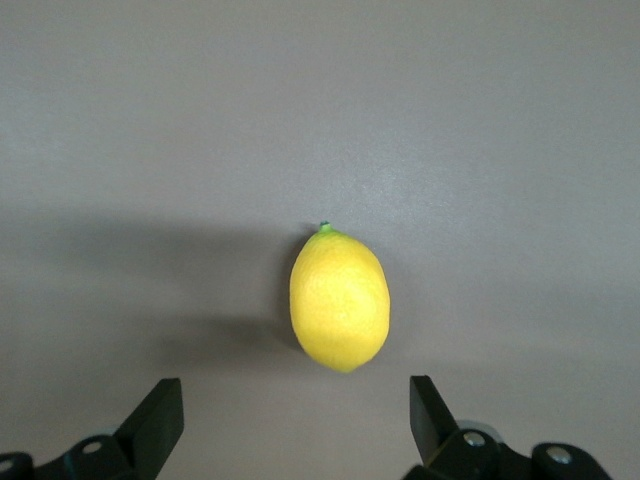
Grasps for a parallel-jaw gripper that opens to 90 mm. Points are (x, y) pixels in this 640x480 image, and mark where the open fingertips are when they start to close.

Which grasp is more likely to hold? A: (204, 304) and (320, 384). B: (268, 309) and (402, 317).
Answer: B

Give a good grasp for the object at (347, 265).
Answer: [[274, 326], [399, 267]]

